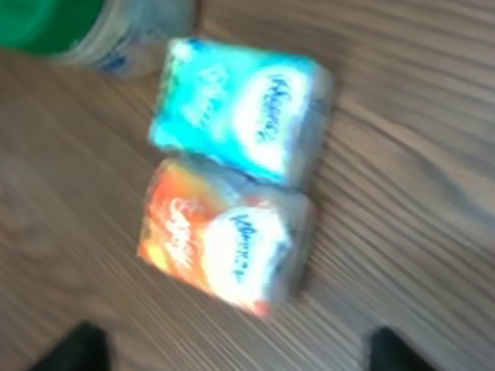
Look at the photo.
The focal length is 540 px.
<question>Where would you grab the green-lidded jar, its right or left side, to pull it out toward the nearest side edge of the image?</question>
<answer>left</answer>
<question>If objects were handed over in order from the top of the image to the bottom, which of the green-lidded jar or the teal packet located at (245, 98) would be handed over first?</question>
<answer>the green-lidded jar</answer>
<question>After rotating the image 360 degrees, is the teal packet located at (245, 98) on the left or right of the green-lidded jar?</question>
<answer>right</answer>
